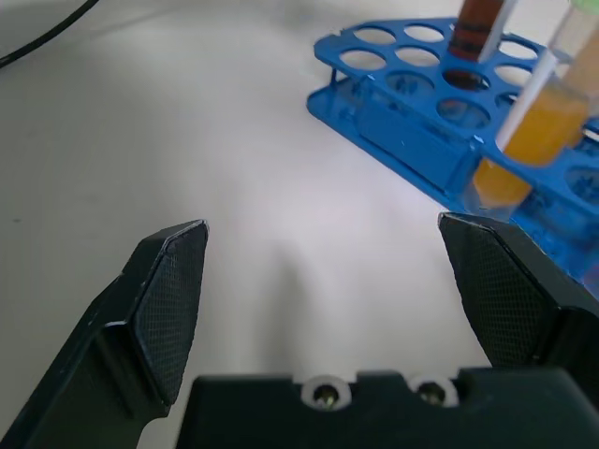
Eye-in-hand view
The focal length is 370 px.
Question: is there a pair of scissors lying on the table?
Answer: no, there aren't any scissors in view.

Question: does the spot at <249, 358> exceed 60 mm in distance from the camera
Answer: Yes

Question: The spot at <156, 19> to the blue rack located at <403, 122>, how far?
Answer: 244 mm

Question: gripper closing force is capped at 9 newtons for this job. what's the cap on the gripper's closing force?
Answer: the closing force is capped at 9 newtons.

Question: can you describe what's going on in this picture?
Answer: a black two-fingered gripper is open above a plain, pale surface. at the upper right there's a blue rack with round holes holding tubes, one with orange contents and one with dark reddish-brown contents. a thin black cable crosses the upper left corner.

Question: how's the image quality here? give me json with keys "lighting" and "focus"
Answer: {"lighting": "soft and fairly even, a bit dim toward the left", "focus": "slightly soft overall"}

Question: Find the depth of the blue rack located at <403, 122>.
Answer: 200 mm

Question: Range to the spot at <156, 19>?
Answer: 316 mm

